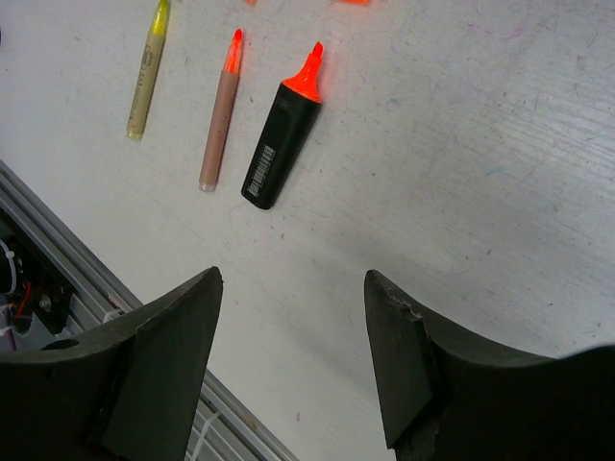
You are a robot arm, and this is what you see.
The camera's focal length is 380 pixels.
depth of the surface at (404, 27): 18.8 cm
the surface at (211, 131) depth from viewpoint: 25.0 cm
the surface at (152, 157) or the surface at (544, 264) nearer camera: the surface at (544, 264)
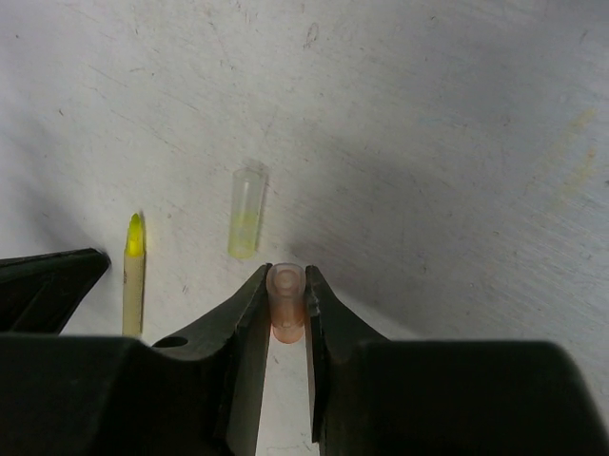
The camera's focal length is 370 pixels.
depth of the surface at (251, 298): 10.6 cm
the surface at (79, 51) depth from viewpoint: 18.8 cm
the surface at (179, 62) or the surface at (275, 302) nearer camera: the surface at (275, 302)
